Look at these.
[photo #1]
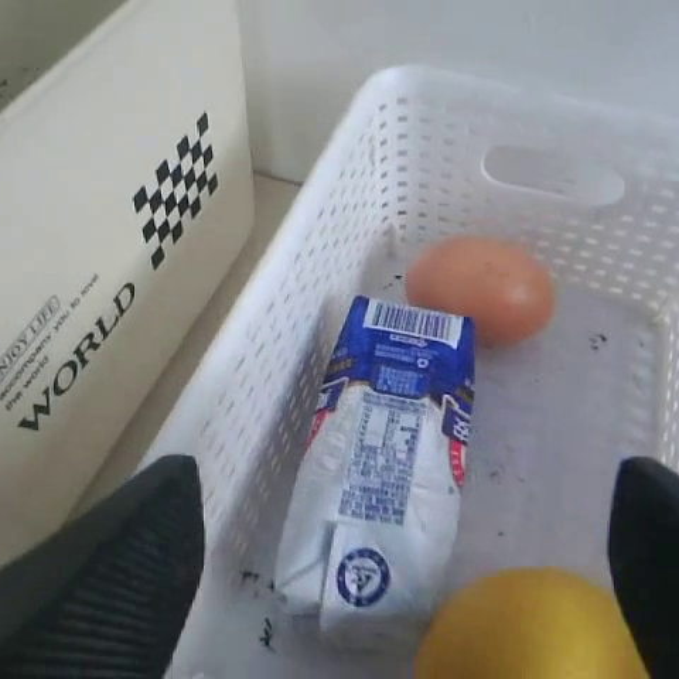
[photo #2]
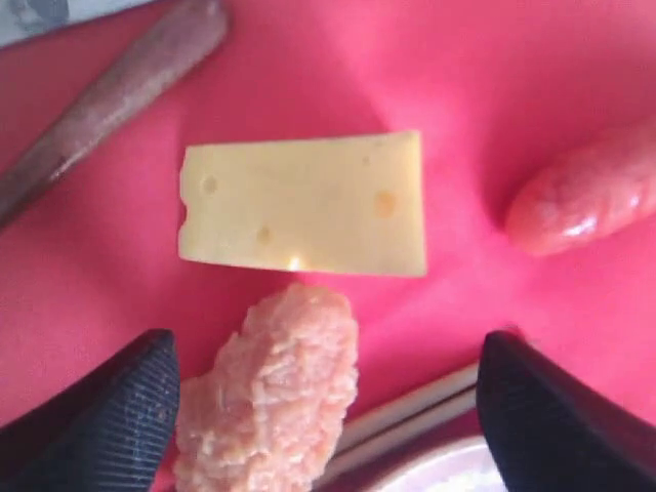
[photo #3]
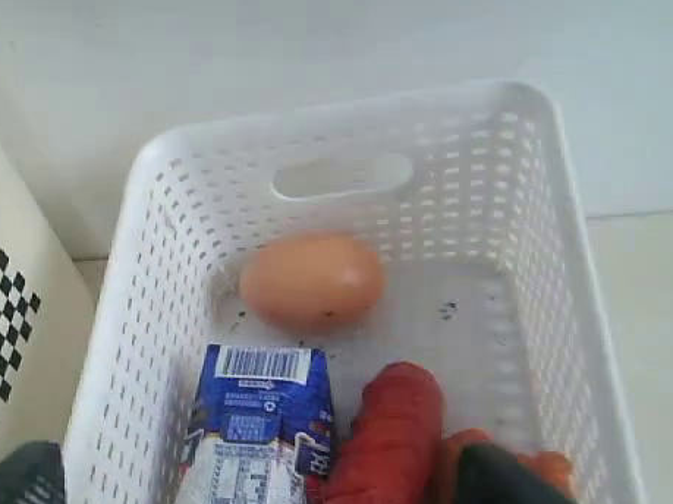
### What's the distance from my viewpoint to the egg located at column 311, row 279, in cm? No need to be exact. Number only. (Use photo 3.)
28

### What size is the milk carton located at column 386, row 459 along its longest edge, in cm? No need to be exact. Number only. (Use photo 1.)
10

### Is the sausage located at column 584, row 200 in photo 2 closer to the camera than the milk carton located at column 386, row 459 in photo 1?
yes

